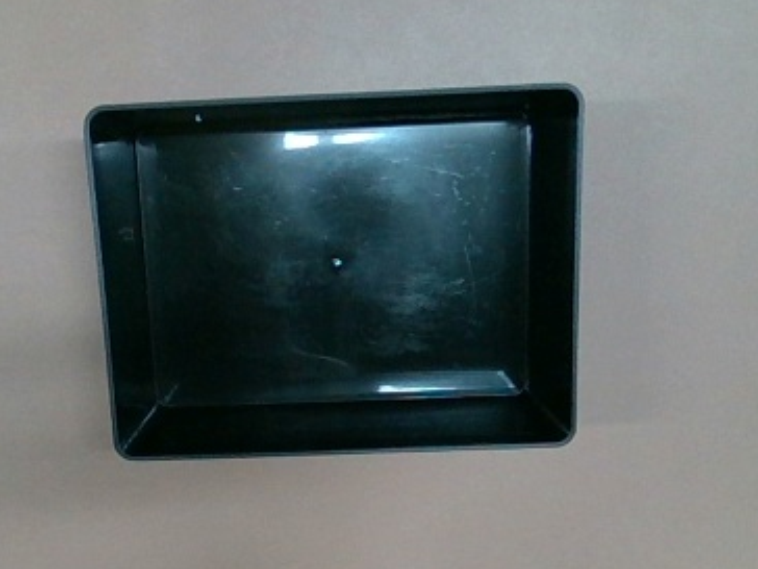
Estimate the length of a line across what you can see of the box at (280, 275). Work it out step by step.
True size ≈ 32.6 cm
Edges: (101, 282), (578, 264)
Size in pixels = √((578 - 101)² + (282 - 264)²) = 477 px
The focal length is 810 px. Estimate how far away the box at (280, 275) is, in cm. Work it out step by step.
Depth = focal length × true size / size in pixels = 810 × 32.6 / 477 = 55.4 cm
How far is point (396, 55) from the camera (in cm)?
60.2
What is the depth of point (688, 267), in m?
0.626
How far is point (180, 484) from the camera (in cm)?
68.2
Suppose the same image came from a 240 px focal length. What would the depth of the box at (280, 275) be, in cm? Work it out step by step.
Depth = focal length × true size / size in pixels = 240 × 32.6 / 477 = 16.4 cm
